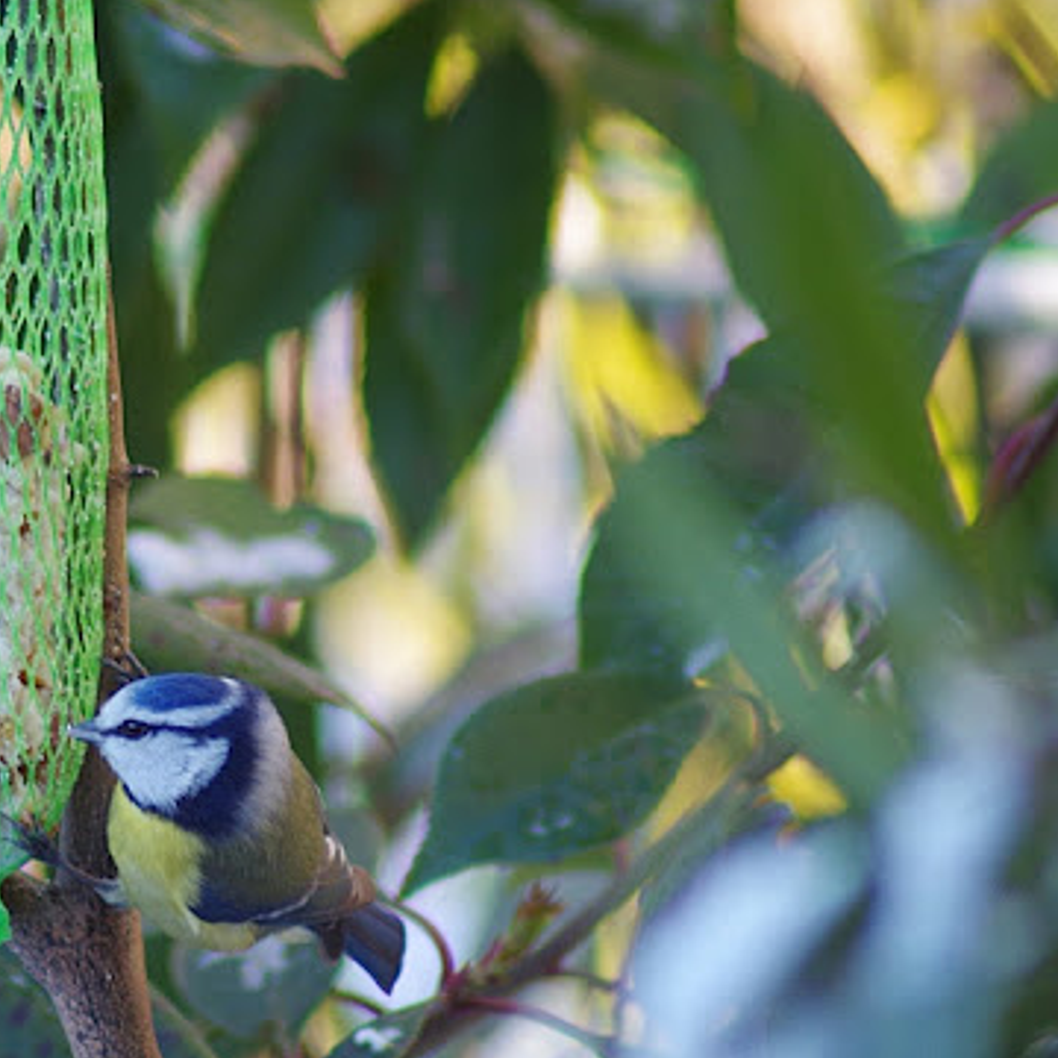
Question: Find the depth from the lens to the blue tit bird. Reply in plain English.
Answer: The camera is separated from the blue tit bird by 0.890 m.

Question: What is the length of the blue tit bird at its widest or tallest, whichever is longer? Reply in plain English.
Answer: Measured end to end, the blue tit bird is approximately 0.109 m.

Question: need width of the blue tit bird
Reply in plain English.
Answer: Edge to edge, the blue tit bird spans 0.059 m.

